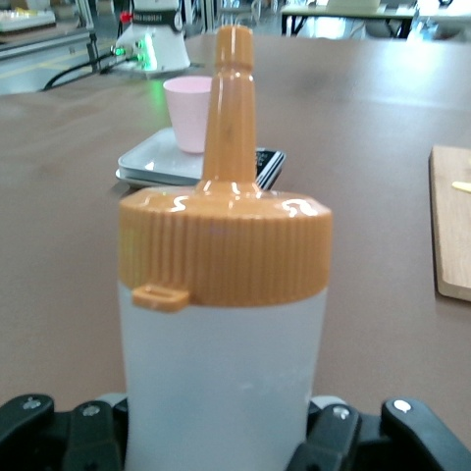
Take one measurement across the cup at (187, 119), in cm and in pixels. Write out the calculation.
Physical size ≈ 10.1 cm
Edges: (187, 76), (187, 151)
Apparent size = 151 - 76 = 75 px
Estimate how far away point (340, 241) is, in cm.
41.3
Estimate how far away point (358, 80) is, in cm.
95.7
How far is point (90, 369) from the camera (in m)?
0.285
